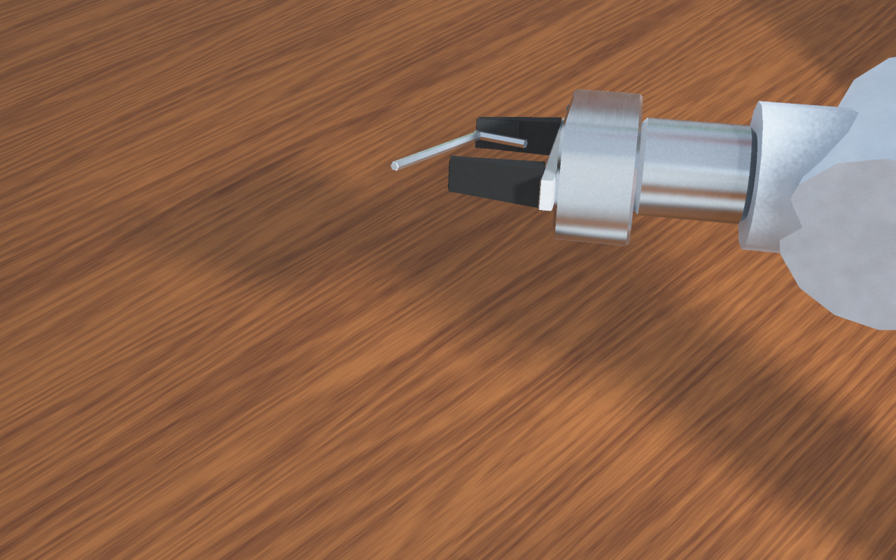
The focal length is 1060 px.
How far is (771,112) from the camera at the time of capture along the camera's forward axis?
0.47m

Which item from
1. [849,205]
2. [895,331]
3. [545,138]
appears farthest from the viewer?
[895,331]

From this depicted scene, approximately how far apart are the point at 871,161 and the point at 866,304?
0.07 m

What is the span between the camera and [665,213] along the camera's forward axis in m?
0.49

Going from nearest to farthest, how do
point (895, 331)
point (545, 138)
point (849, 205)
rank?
point (849, 205)
point (545, 138)
point (895, 331)

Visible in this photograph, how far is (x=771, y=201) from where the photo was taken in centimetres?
46.3

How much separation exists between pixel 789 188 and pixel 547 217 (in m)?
0.38

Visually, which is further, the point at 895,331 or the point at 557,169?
the point at 895,331

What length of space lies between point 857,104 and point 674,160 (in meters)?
0.09

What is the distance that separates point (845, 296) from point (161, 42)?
2.514ft

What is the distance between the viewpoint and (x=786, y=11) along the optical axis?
3.517 ft

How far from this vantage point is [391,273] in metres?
0.78

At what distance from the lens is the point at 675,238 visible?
80.7 centimetres

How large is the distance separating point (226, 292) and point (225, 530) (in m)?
0.21

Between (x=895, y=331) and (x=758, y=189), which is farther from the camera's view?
(x=895, y=331)

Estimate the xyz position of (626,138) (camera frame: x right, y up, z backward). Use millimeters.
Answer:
(76, 61, -453)

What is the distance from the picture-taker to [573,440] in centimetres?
66.1

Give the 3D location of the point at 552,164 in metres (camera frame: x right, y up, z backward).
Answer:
(0.047, 0.052, -0.474)

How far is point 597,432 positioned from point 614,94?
0.779 ft

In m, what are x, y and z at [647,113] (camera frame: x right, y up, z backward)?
(0.176, 0.147, -0.935)

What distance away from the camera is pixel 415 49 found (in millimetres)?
1024

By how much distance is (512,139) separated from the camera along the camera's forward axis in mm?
534
